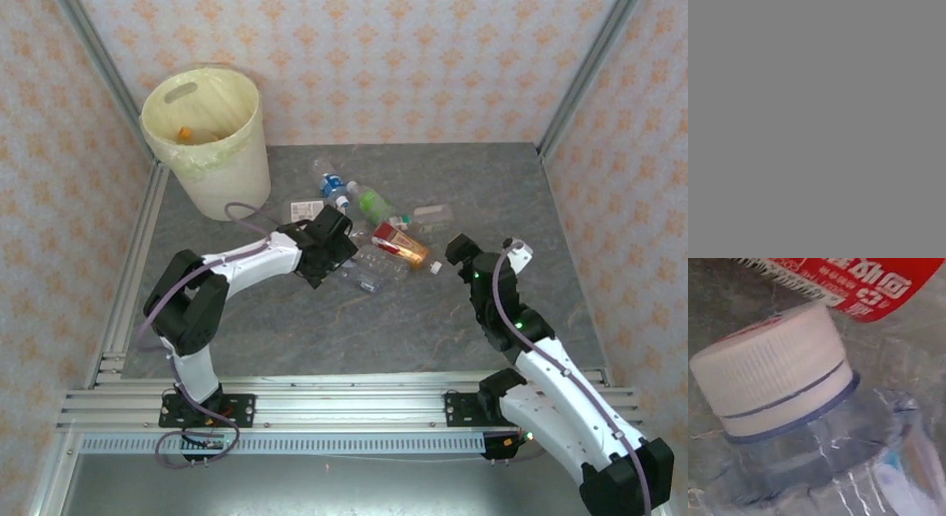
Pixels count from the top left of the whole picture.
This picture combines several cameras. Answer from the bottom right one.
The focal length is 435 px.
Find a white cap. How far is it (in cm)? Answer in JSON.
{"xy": [776, 373], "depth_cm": 8.3}
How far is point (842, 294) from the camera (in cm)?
8.6
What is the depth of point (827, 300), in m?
0.089
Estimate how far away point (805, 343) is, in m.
0.085
